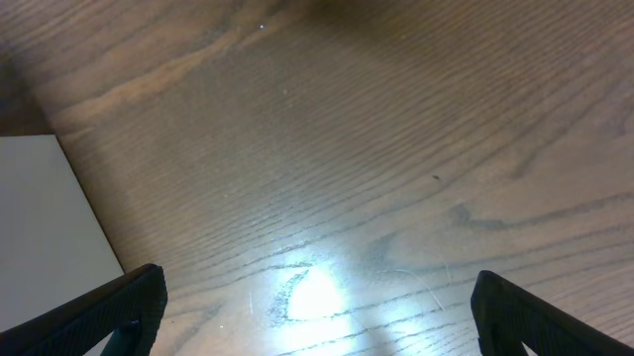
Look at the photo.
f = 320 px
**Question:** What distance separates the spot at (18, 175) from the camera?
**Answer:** About 223 millimetres.

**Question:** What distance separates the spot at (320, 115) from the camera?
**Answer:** About 247 millimetres.

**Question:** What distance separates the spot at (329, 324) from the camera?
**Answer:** About 275 millimetres.

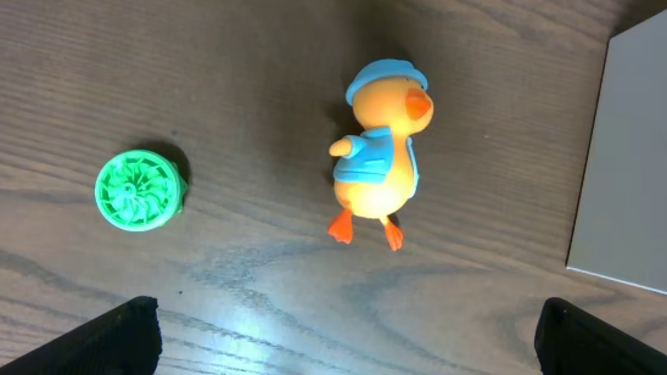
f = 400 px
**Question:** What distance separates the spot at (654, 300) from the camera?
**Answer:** About 303 millimetres.

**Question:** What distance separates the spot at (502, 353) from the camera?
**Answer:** About 292 millimetres.

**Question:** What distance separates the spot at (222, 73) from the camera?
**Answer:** About 283 millimetres.

